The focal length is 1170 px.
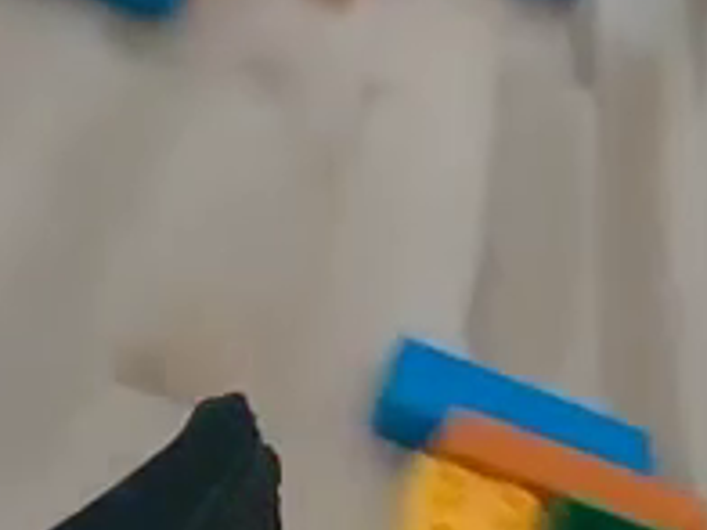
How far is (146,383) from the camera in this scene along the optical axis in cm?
29.7

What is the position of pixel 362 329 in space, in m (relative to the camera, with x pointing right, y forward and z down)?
(0.003, 0.333, 0.018)

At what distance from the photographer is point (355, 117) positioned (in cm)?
39.6

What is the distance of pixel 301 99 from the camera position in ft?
1.29

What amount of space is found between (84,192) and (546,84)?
19.5 centimetres

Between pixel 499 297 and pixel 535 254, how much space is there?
27mm

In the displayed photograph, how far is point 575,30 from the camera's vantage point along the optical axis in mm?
483

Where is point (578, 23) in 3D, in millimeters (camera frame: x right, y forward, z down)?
(95, 486, -102)

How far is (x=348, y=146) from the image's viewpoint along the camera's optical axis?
0.39m

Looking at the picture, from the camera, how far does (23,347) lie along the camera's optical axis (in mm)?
293

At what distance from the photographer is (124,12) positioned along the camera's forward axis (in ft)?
1.29

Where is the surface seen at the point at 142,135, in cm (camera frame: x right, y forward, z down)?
(-6.4, 35.7, -4.0)

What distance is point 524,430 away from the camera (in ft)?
0.99

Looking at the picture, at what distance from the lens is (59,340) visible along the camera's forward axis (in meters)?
0.30

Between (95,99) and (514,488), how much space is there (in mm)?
176
